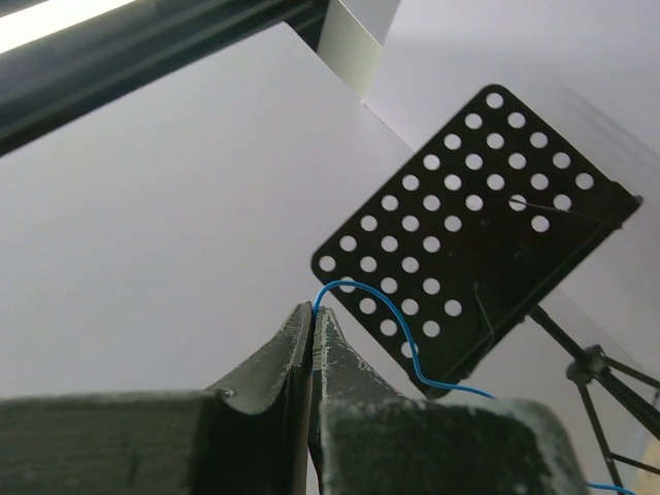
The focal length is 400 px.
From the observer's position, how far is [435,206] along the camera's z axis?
586 mm

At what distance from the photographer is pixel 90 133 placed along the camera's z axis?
73.4 centimetres

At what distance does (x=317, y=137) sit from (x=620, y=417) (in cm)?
85.7

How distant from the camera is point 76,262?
0.653 m

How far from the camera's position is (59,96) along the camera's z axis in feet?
5.257

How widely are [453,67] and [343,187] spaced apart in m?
0.306

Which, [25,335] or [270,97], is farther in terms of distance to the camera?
[270,97]

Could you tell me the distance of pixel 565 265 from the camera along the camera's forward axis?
0.550m

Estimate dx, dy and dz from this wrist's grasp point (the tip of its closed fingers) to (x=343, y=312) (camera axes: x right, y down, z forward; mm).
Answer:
(22, 93, 615)

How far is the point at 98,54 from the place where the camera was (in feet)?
5.300

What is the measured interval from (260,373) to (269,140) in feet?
2.630

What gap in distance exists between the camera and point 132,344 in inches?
25.08

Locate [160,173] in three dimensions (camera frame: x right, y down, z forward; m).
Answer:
(-0.328, -0.143, 0.745)

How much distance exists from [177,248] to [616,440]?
92.4 cm

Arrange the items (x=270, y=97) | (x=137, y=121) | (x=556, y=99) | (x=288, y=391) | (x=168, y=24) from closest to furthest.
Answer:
1. (x=288, y=391)
2. (x=556, y=99)
3. (x=137, y=121)
4. (x=270, y=97)
5. (x=168, y=24)

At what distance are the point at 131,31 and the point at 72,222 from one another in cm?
138.6

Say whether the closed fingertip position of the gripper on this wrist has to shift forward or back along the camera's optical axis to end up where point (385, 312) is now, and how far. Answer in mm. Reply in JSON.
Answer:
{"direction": "forward", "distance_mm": 434}

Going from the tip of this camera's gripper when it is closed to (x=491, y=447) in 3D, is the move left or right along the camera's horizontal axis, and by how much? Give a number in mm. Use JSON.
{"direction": "right", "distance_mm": 20}

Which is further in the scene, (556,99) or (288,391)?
(556,99)

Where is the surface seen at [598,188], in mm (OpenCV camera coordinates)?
(366, -87, 555)

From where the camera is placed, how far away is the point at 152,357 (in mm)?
640

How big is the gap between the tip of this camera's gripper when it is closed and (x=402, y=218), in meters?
0.460

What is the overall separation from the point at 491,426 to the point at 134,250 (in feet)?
2.447

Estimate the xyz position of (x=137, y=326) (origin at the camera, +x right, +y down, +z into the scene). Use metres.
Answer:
(-0.323, 0.123, 0.649)

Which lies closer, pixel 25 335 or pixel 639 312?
pixel 25 335

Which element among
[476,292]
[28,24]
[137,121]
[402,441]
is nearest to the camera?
[402,441]

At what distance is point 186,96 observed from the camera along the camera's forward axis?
0.816m
